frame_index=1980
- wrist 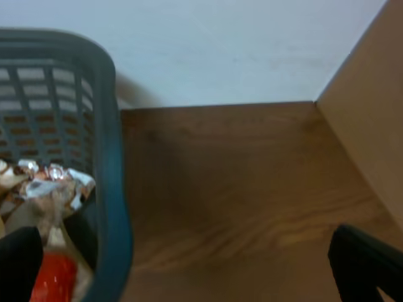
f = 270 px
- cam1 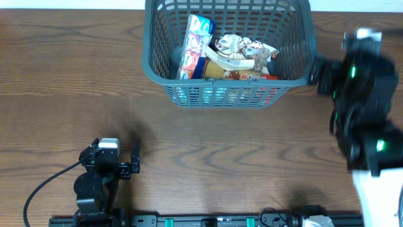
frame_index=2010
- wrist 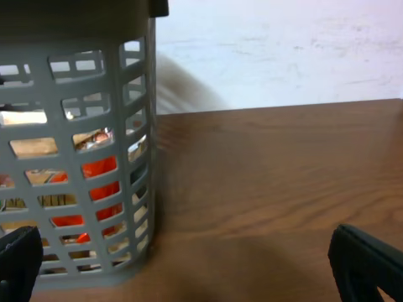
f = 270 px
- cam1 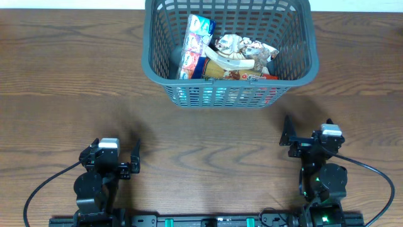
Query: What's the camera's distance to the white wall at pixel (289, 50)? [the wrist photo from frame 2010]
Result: Maybe 576 mm.
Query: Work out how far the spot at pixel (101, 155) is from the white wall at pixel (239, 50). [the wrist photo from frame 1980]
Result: Best guess: 443 mm.
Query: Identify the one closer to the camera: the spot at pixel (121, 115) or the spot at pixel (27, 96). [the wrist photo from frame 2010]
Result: The spot at pixel (27, 96) is the nearer one.
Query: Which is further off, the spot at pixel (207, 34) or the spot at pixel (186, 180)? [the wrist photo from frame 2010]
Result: The spot at pixel (207, 34), by depth.
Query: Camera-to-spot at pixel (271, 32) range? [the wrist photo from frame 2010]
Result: 552 mm or so.
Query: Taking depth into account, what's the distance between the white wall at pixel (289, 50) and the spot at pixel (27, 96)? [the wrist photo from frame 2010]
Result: Approximately 549 mm.
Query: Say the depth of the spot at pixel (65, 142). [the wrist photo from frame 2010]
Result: About 155 mm.
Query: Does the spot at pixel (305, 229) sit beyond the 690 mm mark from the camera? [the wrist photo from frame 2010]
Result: No.
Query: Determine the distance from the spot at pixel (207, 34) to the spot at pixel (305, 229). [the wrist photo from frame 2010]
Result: ~399 mm
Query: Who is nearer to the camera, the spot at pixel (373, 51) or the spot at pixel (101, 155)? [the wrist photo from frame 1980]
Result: That's the spot at pixel (101, 155).
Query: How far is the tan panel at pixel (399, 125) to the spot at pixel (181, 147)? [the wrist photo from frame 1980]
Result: They're about 436 mm apart.
